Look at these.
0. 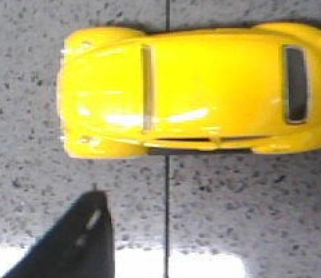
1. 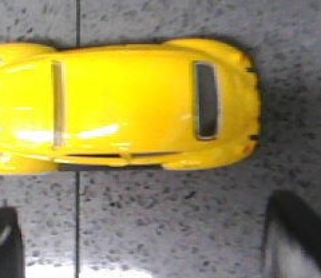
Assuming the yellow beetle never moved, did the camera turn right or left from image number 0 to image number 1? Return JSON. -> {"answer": "right"}
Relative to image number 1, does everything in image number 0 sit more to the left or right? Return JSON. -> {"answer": "right"}
